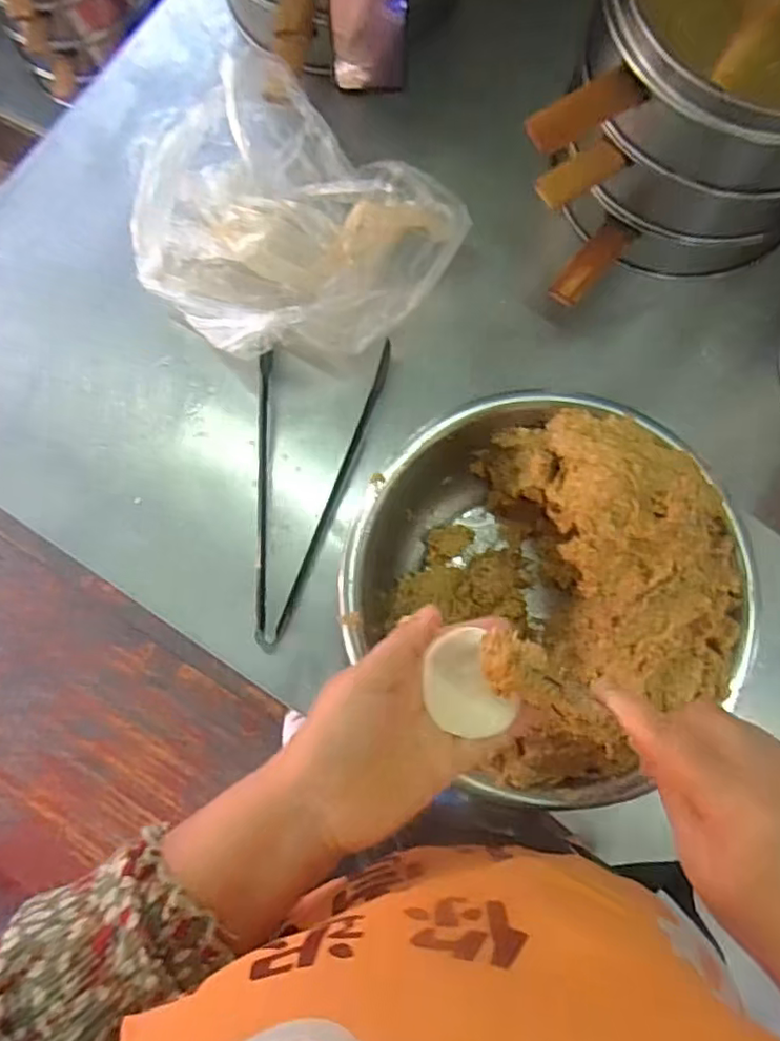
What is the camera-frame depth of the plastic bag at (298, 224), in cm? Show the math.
Edge pixels: (159, 136), (406, 318)
Physical size parallel to the image plane ~ 26.9 cm
Apparent size = sqrt((406 - 159)**2 + (318 - 136)**2) = 307 px
Focal length ~ 630 px
Depth = focal length * physical size / apparent size = 630 * 26.9 / 307 = 55.2 cm
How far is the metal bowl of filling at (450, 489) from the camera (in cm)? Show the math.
Edge pixels: (338, 600), (760, 600)
Physical size parallel to the image plane ~ 31.6 cm
Apparent size = 760 - 338 = 422 px
Depth = focal length * physical size / apparent size = 630 * 31.6 / 422 = 47.2 cm
